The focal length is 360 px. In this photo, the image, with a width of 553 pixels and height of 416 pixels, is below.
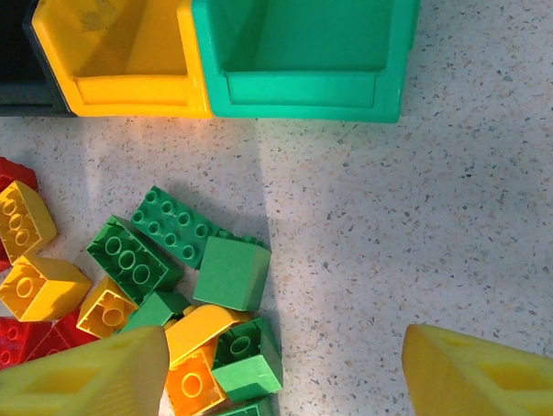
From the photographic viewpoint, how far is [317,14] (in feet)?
0.898

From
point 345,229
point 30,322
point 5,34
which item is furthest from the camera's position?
point 5,34

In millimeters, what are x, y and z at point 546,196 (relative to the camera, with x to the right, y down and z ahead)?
(153, -6, 201)

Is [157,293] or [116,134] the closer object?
[157,293]

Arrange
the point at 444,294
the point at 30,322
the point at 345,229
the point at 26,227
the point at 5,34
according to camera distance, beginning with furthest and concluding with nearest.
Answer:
1. the point at 5,34
2. the point at 26,227
3. the point at 30,322
4. the point at 345,229
5. the point at 444,294

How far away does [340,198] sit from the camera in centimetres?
23.4

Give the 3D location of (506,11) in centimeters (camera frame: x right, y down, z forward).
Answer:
(15.3, -13.1, 23.6)

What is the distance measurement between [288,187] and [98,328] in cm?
15.6

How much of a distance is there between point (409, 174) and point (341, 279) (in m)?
0.079

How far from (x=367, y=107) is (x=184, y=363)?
18.6cm

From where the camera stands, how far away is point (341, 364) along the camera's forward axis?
208 mm

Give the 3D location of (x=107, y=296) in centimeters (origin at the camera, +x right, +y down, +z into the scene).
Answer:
(-11.1, 5.8, 23.6)

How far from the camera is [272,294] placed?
0.230 meters

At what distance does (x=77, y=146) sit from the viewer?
31.2 centimetres

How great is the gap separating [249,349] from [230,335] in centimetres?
2.1

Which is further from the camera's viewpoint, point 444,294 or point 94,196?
point 94,196

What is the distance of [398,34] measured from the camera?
7.16 inches

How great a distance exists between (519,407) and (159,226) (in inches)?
8.62

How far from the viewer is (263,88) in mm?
222

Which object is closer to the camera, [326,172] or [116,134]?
[326,172]

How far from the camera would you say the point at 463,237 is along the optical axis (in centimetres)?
20.8

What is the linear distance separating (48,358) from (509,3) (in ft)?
1.018

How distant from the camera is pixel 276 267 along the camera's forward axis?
234mm
